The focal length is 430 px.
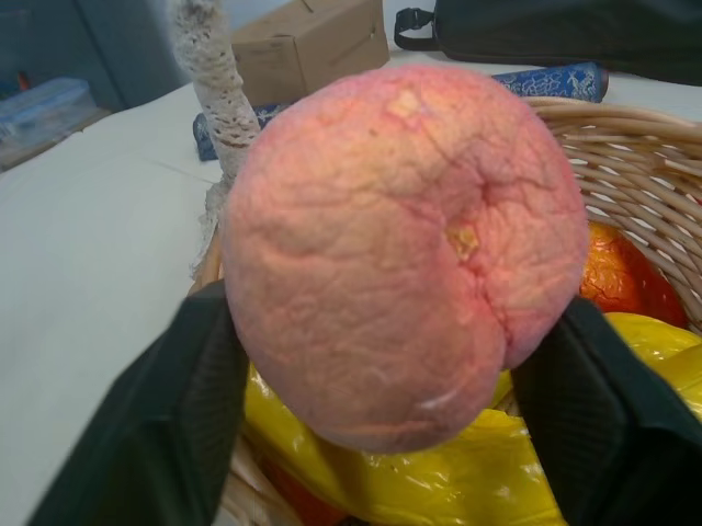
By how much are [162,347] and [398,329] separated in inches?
1.42

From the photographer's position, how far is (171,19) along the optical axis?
12.2 cm

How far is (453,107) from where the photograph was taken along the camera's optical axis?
0.214 feet

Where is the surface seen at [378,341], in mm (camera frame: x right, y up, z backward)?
(5, -11, -61)

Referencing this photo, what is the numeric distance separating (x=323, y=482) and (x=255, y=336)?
0.059m

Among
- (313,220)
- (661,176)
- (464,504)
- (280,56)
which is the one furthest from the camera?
(280,56)

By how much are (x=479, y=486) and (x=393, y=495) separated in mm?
22

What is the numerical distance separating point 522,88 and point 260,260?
1.267 feet

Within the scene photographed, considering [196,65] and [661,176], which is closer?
[196,65]

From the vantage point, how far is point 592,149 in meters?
0.189

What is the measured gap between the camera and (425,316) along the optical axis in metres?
0.060

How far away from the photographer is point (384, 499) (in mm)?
106

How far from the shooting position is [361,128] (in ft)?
0.205

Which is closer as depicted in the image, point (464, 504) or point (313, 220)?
point (313, 220)

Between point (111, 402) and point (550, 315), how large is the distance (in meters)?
0.067

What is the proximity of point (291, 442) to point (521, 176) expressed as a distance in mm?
84

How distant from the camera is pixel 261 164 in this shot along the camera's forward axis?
0.066 meters

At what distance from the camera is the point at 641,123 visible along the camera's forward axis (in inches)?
6.47

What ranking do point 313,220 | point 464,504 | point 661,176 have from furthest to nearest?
point 661,176, point 464,504, point 313,220

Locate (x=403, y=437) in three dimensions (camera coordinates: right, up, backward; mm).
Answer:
(8, -26, -64)

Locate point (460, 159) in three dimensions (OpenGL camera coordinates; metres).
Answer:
(0.017, 0.015, -0.063)

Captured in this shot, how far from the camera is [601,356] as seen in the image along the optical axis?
0.214 ft

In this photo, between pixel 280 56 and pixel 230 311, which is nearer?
pixel 230 311
